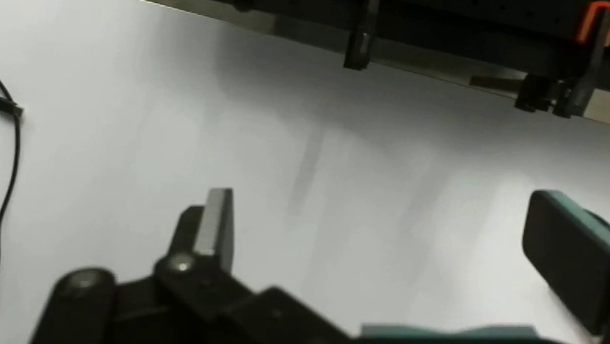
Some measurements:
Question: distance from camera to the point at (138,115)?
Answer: 679 millimeters

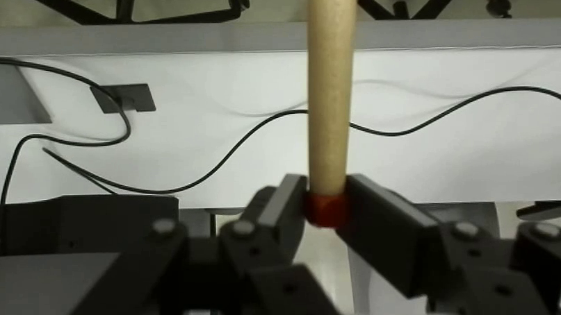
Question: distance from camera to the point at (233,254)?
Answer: 114 millimeters

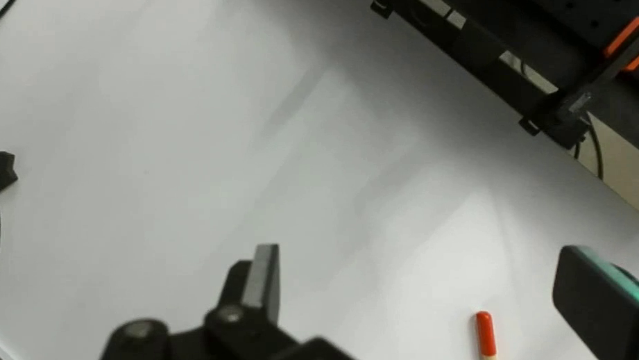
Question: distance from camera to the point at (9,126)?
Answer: 701 millimeters

